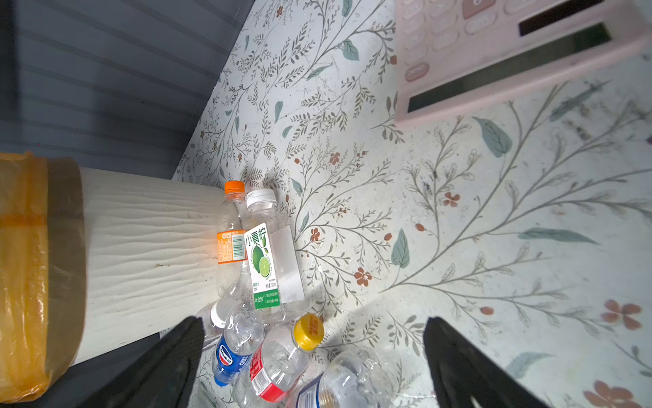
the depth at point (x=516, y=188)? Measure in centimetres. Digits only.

15.9

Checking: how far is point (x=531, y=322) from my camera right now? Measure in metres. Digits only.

0.152

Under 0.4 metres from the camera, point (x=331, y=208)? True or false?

true

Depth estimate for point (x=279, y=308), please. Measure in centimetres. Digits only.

26.3

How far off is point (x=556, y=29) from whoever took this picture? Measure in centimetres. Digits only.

13.0

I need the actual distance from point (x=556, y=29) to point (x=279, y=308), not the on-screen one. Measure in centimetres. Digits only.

30.4

